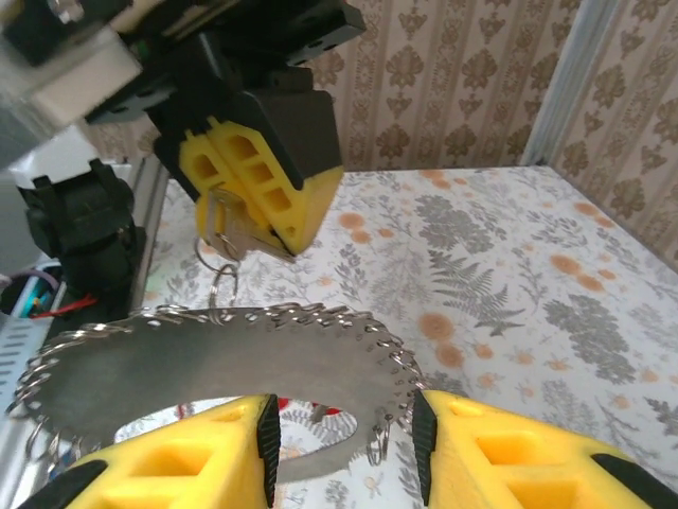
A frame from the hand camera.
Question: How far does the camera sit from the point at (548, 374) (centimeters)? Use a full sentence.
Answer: The point at (548, 374) lies at roughly 42.6cm from the camera.

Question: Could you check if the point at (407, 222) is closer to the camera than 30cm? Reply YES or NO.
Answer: NO

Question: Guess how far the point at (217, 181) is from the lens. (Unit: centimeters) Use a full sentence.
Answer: The z-distance from the camera to the point at (217, 181) is 16.1cm.

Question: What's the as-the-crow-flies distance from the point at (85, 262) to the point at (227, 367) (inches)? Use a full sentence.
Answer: The 3D distance between the point at (85, 262) and the point at (227, 367) comes to 14.2in.

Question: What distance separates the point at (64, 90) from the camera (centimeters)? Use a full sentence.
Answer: In this image, the depth of the point at (64, 90) is roughly 9.0cm.

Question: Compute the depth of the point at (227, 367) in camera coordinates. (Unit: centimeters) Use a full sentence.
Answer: Relative to the camera, the point at (227, 367) sits at a depth of 14.0cm.

